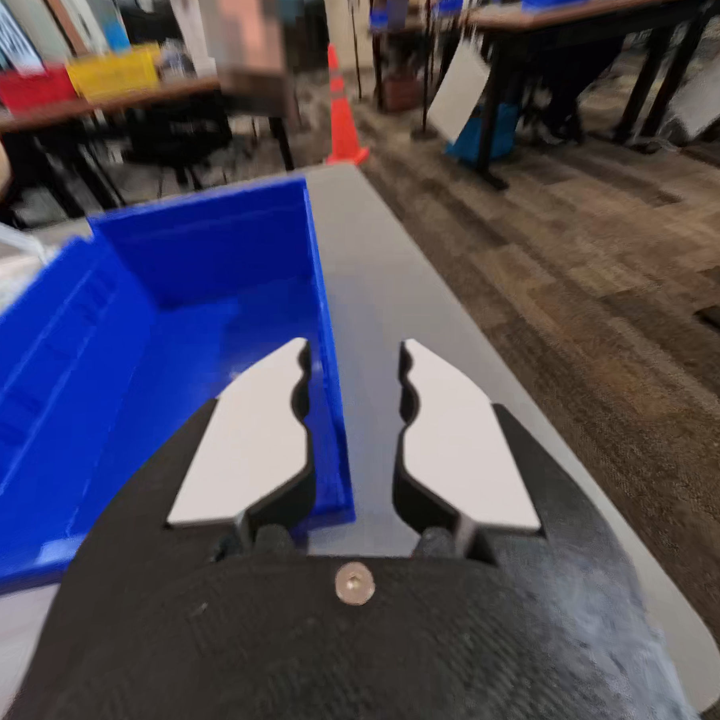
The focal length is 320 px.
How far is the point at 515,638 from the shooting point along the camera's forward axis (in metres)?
0.045

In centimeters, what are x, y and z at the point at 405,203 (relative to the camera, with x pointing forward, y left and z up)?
(207.1, -28.9, 100.3)

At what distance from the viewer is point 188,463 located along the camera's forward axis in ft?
0.241

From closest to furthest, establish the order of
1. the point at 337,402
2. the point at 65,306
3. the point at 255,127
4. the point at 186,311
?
the point at 337,402 → the point at 65,306 → the point at 186,311 → the point at 255,127

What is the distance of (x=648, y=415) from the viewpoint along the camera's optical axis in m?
0.954

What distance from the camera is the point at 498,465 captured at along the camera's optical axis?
0.076 metres

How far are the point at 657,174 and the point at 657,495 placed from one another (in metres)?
2.095

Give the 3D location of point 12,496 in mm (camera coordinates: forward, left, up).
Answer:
(181, 199, -78)

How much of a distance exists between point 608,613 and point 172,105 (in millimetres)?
2078

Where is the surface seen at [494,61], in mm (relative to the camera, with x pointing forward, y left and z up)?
(1796, -746, 1654)

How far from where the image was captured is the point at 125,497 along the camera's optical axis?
0.066 meters

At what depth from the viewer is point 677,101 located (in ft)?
6.691

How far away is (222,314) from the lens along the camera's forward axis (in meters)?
0.350

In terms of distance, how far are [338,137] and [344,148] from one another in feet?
0.295

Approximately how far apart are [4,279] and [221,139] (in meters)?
1.952

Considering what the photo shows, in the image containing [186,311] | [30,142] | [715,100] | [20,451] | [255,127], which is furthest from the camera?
[255,127]

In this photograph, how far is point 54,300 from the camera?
0.797 feet

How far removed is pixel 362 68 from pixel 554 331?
539.5 centimetres

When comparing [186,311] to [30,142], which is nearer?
[186,311]

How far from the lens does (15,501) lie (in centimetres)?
18.2

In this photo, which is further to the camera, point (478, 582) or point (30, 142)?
point (30, 142)

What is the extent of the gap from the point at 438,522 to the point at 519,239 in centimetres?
188.0

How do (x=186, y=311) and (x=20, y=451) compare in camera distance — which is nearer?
(x=20, y=451)
